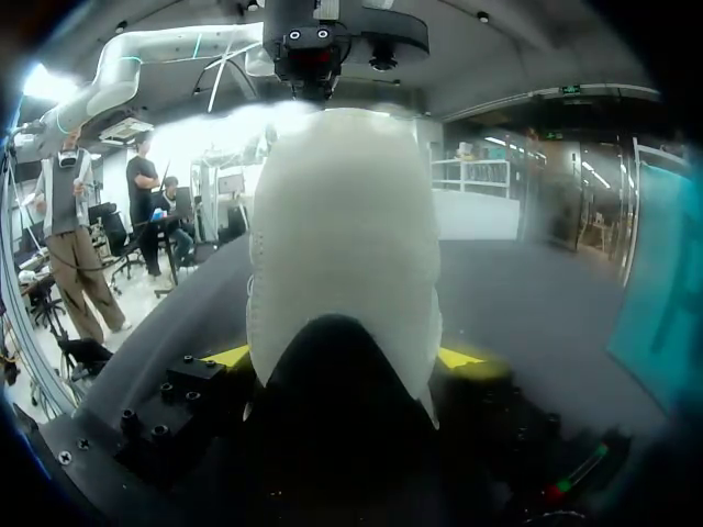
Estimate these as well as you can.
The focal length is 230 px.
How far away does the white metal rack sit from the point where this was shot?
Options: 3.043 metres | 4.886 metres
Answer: 3.043 metres
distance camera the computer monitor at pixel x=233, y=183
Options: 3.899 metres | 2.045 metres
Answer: 3.899 metres
